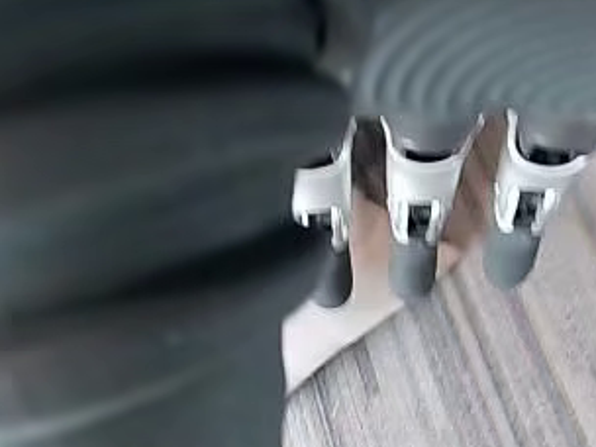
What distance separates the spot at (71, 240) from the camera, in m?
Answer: 0.052 m
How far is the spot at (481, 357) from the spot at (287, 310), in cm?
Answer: 58.9 cm
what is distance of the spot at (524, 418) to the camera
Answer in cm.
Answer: 55.7 cm
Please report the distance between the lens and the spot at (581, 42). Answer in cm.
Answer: 8.3 cm
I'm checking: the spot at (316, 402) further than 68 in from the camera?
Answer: nope
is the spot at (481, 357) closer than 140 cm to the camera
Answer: yep
